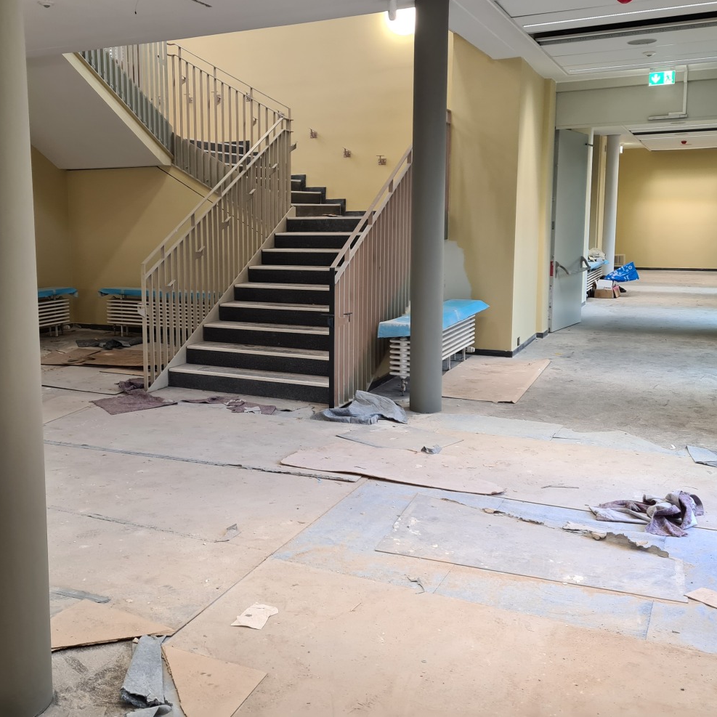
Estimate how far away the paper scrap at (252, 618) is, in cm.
319.2
